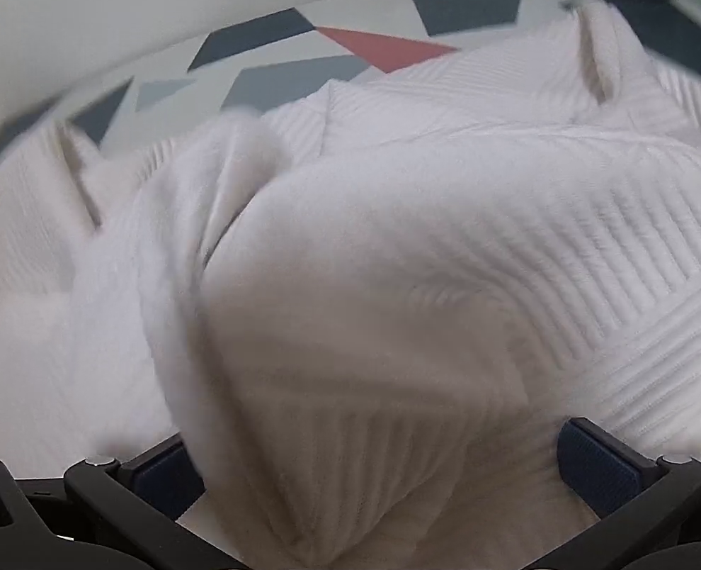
### From the camera, how far is point [501, 495]? Roughly is fine.
14 centimeters.

### Is point [158, 66] or is point [611, 37] the farther one from the camera?
Point [158, 66].

### Can you tell how far point [169, 136] is from the camera? Roughly is fine.
34 centimeters.

### Check whether the distance from the camera to point [359, 15] is below 100 centimeters. (yes/no)
Yes.

### Which one's further back, point [498, 464] or point [522, 106]?
Point [522, 106].

